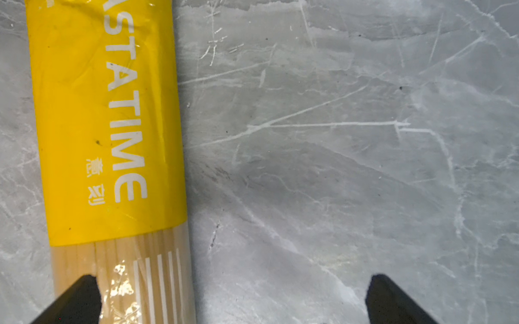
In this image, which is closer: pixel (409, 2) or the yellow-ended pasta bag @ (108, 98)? The yellow-ended pasta bag @ (108, 98).
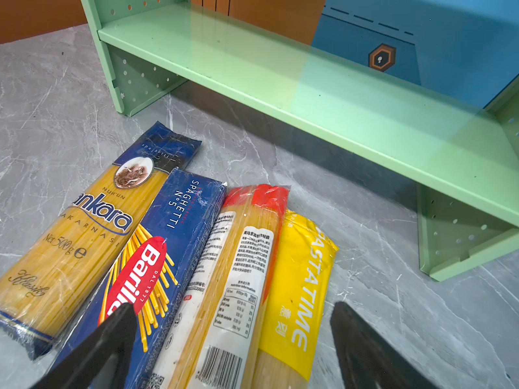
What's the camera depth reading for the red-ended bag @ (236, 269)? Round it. 20 cm.
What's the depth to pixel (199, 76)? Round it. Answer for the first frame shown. 18 cm.
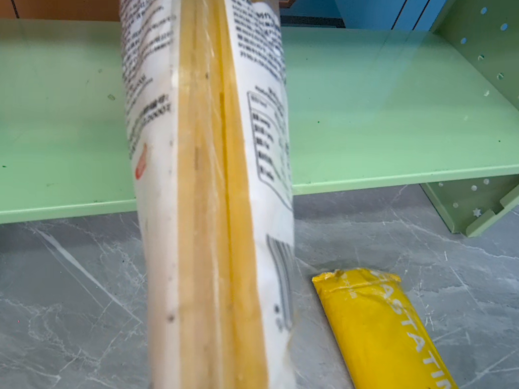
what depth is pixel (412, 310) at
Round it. 31 cm.
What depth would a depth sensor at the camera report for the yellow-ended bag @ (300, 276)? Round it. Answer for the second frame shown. 23 cm.
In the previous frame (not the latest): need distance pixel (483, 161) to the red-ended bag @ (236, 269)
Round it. 26 cm.
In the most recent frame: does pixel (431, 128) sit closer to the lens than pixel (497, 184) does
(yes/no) Yes.
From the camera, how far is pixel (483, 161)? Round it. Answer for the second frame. 24 cm.
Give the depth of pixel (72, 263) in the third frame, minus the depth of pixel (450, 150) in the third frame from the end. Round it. 10 cm.
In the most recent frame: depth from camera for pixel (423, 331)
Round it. 30 cm.
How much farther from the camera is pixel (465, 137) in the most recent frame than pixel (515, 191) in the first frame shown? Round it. 11 cm.
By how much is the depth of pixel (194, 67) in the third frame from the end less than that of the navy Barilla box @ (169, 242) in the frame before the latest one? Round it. 3 cm.
